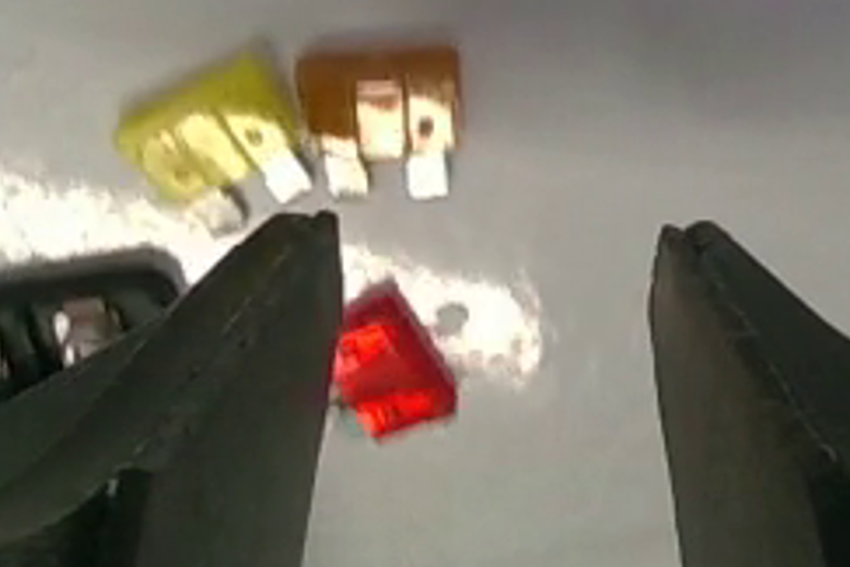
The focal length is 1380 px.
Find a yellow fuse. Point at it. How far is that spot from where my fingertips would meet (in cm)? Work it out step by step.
Where the fingertips would meet: pixel (468, 249), depth: about 14.9 cm
Yellow fuse: pixel (225, 127), depth: about 16.4 cm
Forward = object depth - fingertip depth = 16.4 - 14.9 = 1.5 cm
Right of the fingertips: about -3.0 cm
Down from the fingertips: about -1.3 cm
Straight-line distance = sqrt(forward^2 + right^2 + down^2) = sqrt(1.5^2 + (-3.0)^2 + (-1.3)^2) = 3.6 cm
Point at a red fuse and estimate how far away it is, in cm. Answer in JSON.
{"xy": [390, 372], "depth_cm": 18.0}
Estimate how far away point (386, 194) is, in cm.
17.2
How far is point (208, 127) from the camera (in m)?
0.164
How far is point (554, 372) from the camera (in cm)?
18.4
